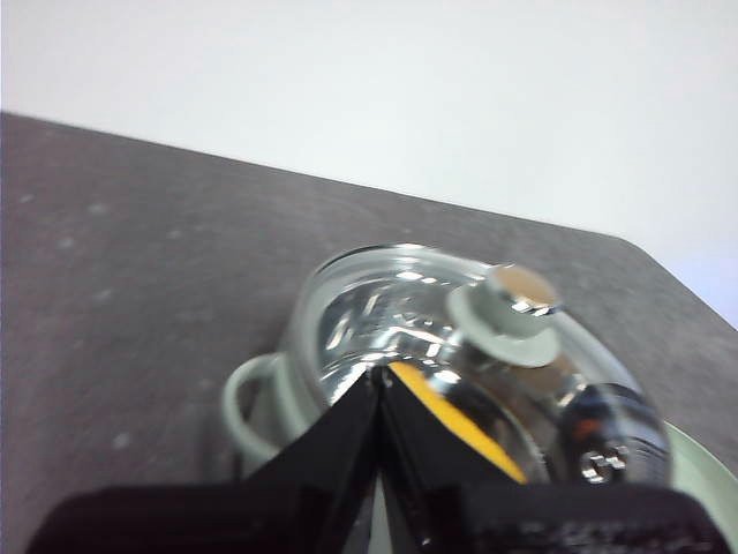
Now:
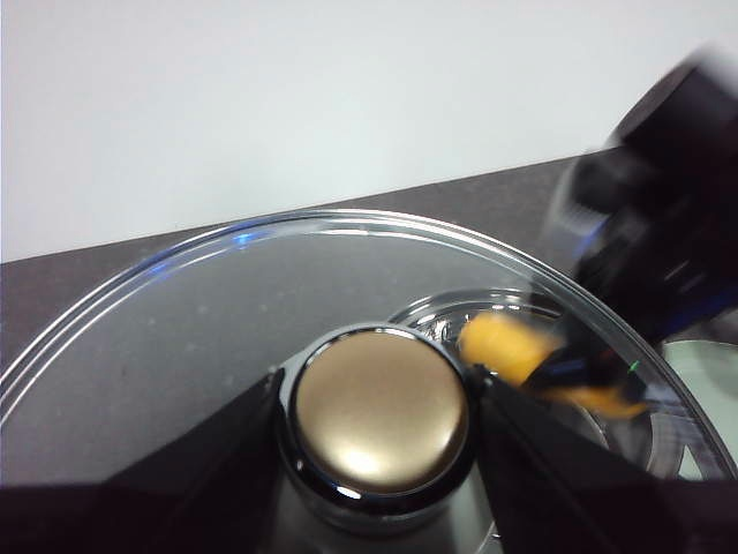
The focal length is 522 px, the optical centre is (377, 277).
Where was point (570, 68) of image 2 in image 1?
[552, 131]
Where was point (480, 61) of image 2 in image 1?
[479, 86]
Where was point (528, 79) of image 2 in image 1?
[514, 125]
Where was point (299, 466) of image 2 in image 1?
moved
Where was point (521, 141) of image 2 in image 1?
[487, 184]
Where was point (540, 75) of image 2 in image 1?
[525, 126]
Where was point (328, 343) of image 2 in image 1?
moved
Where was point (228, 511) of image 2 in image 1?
on the gripper
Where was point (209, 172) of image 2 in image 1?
[161, 75]
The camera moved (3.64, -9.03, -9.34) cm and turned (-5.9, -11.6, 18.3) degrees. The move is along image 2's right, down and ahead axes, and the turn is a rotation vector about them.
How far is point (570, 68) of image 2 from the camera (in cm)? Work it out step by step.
Same point in image 1: (552, 131)
Lens distortion: small
Corrected for the turn = (552, 131) rotated by (5.9, 11.6, -18.3) degrees = (615, -17)
Disparity in y = -17 - 68 = -85 px
Pixels from centre = -17 - 277 = -294 px
Depth = (focal length · move down - pixels from centre · move ahead) / disparity = (522 · (-9.03) - (-294) · (-9.34)) / (-85) = (-4713.66 - 2745.96) / (-85) = -7459.62 / (-85) = 87.8 cm
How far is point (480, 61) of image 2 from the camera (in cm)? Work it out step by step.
Same point in image 1: (479, 86)
Lens distortion: small
Corrected for the turn = (479, 86) rotated by (5.9, 11.6, -18.3) degrees = (518, -32)
Disparity in y = -32 - 61 = -93 px
Pixels from centre = -32 - 277 = -309 px
Depth = (focal length · move down - pixels from centre · move ahead) / disparity = (522 · (-9.03) - (-309) · (-9.34)) / (-93) = (-4713.66 - 2886.06) / (-93) = -7599.72 / (-93) = 81.7 cm
